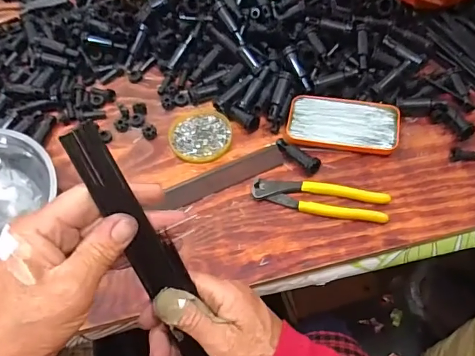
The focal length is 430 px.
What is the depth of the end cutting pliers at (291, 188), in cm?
52.3
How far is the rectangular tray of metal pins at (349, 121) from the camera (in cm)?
57.0
